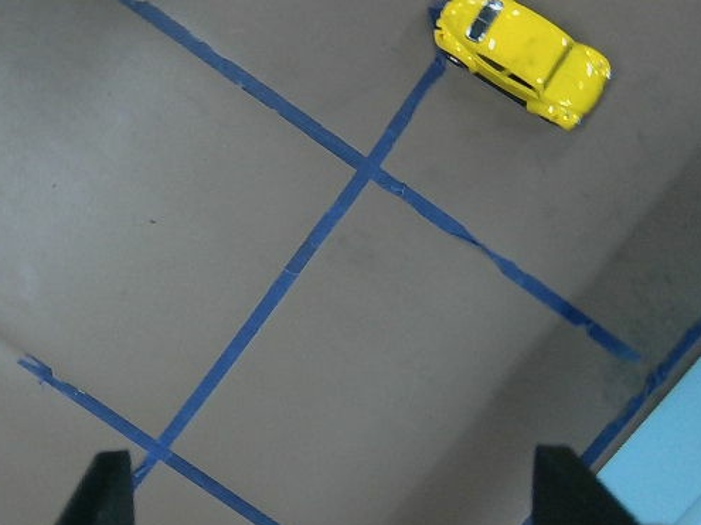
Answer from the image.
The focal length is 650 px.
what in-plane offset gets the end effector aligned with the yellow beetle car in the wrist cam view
right: 10.9 cm; up: 14.7 cm

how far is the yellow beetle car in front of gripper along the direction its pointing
22.9 cm

